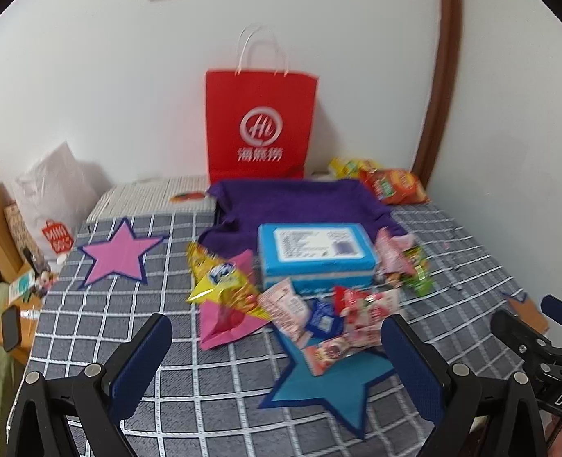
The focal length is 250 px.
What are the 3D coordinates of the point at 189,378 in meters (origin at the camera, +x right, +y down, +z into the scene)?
(-0.097, 0.155, 0.217)

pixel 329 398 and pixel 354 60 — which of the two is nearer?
pixel 329 398

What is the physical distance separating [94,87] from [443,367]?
28.92 inches

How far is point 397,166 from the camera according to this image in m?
0.794

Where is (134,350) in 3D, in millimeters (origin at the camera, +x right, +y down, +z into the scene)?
(-52, 43, 71)

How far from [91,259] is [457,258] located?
2.295ft

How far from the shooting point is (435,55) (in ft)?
1.821

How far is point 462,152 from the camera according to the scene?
617 mm

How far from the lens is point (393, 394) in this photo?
21.5 centimetres

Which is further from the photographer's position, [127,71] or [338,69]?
[338,69]

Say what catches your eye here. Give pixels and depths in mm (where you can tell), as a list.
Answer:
- blue box [316, 253]: 324 mm
- white bag [56, 201]
- purple cloth tray [294, 205]: 523 mm
- tablecloth [208, 402]: 197 mm
- red paper bag [261, 123]: 492 mm
- yellow packet [220, 283]: 262 mm

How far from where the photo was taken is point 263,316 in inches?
11.19

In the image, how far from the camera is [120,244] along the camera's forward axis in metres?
0.383

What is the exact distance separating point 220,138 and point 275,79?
168 mm

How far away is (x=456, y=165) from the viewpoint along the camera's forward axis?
649 mm

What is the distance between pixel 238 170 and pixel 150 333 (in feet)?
1.641

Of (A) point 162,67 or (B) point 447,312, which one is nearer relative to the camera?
(B) point 447,312

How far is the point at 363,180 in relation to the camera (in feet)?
1.957
